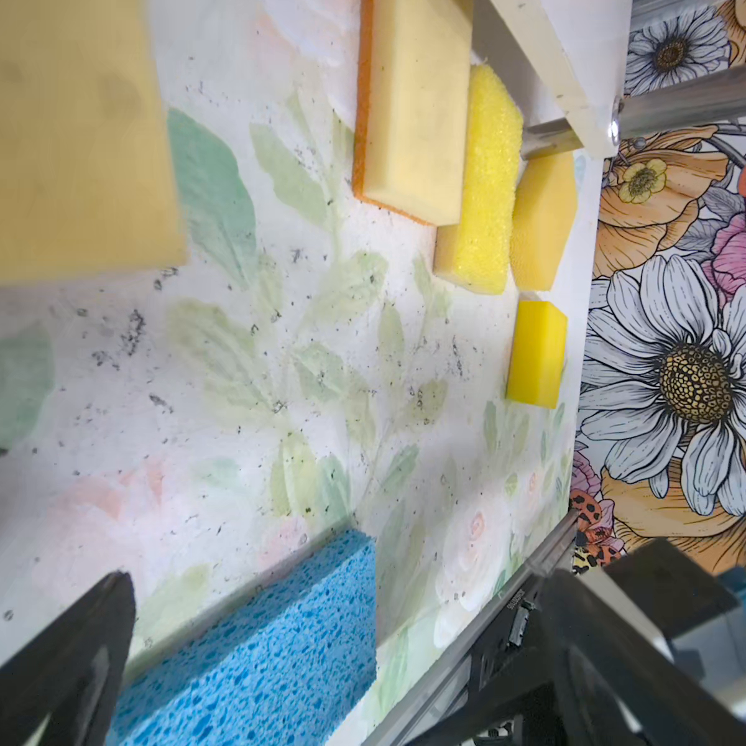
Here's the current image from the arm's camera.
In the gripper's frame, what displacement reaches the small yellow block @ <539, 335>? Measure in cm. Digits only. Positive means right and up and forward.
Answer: [18, -6, 27]
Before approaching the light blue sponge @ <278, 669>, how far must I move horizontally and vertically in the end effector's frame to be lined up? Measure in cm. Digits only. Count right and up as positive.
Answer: [-2, -9]
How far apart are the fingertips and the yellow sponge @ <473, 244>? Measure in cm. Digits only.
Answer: 21
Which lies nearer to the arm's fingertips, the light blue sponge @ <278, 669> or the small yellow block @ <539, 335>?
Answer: light blue sponge
